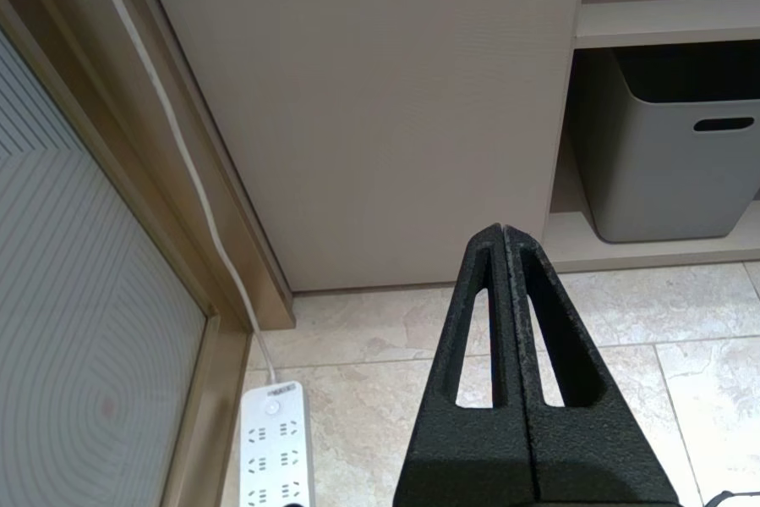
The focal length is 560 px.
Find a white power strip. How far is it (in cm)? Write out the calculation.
Position in the image: (276, 447)
Edges: (240, 468), (311, 464)
Span in the image = √((311 - 240)² + (468 - 464)²) = 71 px
Real span ≈ 9.6 cm
Distance = focal length × real span / span in the image = 560 × 9.6 / 71 = 75.7 cm
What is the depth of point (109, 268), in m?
0.571
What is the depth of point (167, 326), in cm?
68.2
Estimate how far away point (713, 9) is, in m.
0.631
